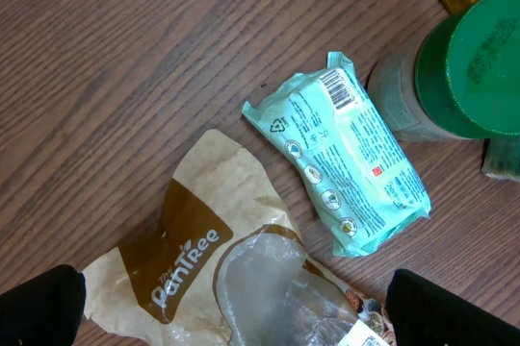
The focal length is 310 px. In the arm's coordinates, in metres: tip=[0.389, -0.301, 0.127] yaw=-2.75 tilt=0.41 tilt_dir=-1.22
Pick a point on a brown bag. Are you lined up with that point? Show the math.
Brown bag: at (202, 251)
Going straight down, the gripper lands at: (227, 221)
Offset right in the image: about -0.015 m
Offset up in the image: about -0.019 m
Image right, in the arm's axes = (cos(yaw), sin(yaw)) = (cos(-2.75), sin(-2.75)) = (-0.924, -0.382)
Image up, in the arm's axes = (-sin(yaw), cos(yaw)) = (0.382, -0.924)
Move = offset right * image right + offset up * image up = -0.015 * (-0.924, -0.382) + (-0.019) * (0.382, -0.924) = (0.007, 0.023) m
Goal = tip + move = (0.389, -0.301) + (0.007, 0.023) = (0.396, -0.278) m
Length of the move = sqrt(0.007^2 + 0.023^2) = 0.024 m
Lined up (within 0.02 m)? 0.024 >= 0.02, so no
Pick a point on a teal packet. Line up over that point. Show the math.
Teal packet: at (336, 159)
Going straight down, the gripper lands at: (227, 221)
Offset right in the image: about 0.068 m
Offset up in the image: about 0.039 m
Image right, in the arm's axes = (cos(yaw), sin(yaw)) = (cos(-2.75), sin(-2.75)) = (-0.924, -0.382)
Image up, in the arm's axes = (-sin(yaw), cos(yaw)) = (0.382, -0.924)
Move = offset right * image right + offset up * image up = 0.068 * (-0.924, -0.382) + 0.039 * (0.382, -0.924) = (-0.048, -0.062) m
Goal = tip + move = (0.389, -0.301) + (-0.048, -0.062) = (0.341, -0.363) m
Length of the move = sqrt((-0.048)^2 + (-0.062)^2) = 0.078 m
Lined up to begin with (within 0.02 m)? 0.078 >= 0.02, so no
